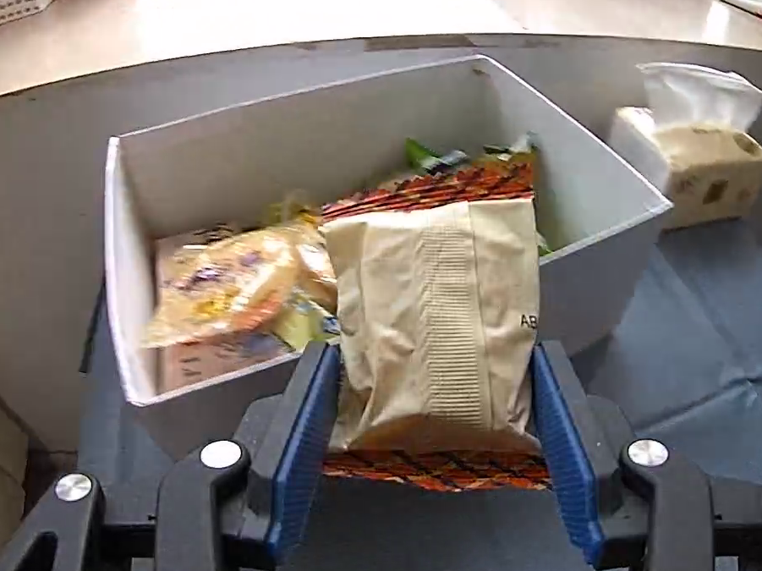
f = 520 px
[request] Which half of the photo should I crop off to keep the part of the white rectangular bin located at <605, 276>, left or right?
[reply] Left
[request] To centre the white rectangular bin located at <605, 276> in the photo, should the camera be panned left or right?
[reply] Right
